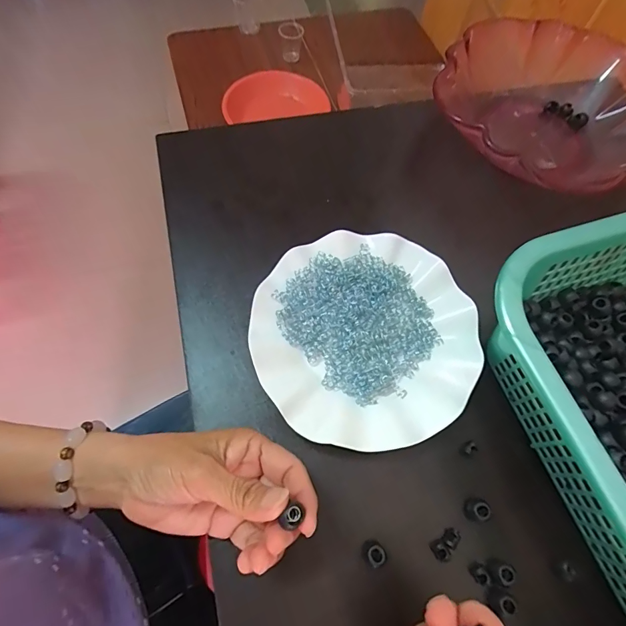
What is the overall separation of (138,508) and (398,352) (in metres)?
0.219

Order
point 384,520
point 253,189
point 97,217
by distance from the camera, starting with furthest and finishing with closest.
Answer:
point 97,217, point 253,189, point 384,520

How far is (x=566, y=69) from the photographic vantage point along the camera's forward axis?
18.56 inches

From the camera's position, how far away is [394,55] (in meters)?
0.942

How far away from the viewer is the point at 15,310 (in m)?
1.085

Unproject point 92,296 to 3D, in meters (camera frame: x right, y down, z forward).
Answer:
(-0.632, -0.047, 1.124)

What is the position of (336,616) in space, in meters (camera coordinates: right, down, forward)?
(0.016, 0.203, 0.263)

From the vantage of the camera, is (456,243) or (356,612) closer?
(356,612)

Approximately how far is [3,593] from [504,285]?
34.1 cm

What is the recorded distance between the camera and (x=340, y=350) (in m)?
0.326

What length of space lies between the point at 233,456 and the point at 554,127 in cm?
50.4

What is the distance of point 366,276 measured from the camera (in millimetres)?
346

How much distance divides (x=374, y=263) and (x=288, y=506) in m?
0.213

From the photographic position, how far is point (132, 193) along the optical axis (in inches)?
48.57

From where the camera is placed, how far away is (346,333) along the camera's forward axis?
0.329m

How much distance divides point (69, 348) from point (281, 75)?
933 millimetres

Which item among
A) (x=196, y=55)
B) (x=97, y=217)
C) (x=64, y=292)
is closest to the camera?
(x=196, y=55)

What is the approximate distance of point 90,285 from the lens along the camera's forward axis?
1.117 meters

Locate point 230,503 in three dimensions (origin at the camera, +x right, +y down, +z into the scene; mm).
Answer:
(-48, 110, 226)

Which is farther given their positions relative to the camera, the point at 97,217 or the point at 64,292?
the point at 97,217

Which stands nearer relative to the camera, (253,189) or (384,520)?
(384,520)

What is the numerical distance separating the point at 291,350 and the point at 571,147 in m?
0.401

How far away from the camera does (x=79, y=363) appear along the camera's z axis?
1.150 metres
